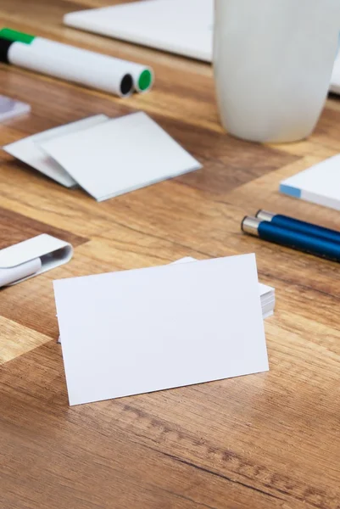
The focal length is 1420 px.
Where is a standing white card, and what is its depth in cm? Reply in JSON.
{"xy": [159, 327], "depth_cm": 61.4}
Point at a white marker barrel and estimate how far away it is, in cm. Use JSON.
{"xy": [72, 68], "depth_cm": 95.4}
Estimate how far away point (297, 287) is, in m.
0.70
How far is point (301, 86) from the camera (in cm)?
84.3
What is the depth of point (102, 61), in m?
0.95
